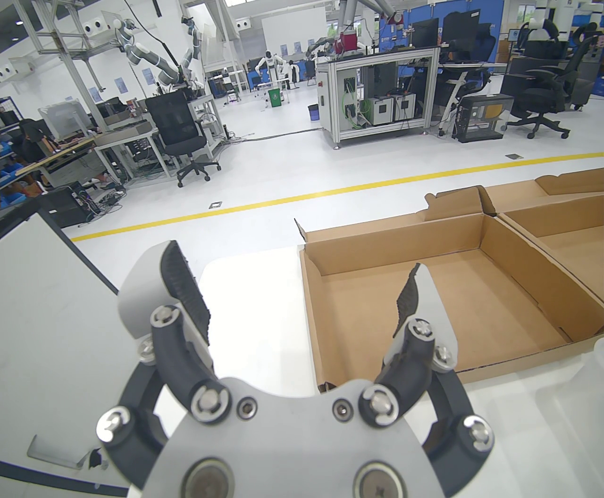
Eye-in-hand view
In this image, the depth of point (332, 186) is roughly 224.0 cm.
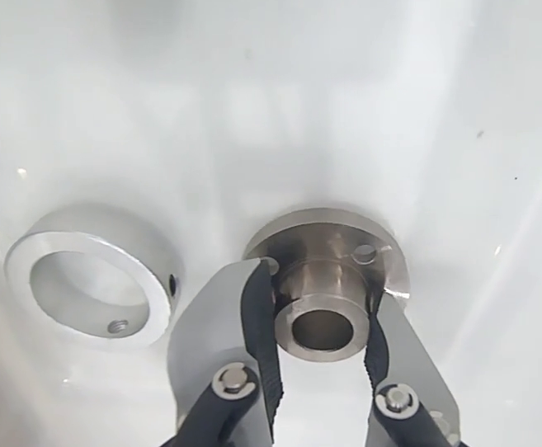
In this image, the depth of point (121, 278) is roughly 13.6 cm.
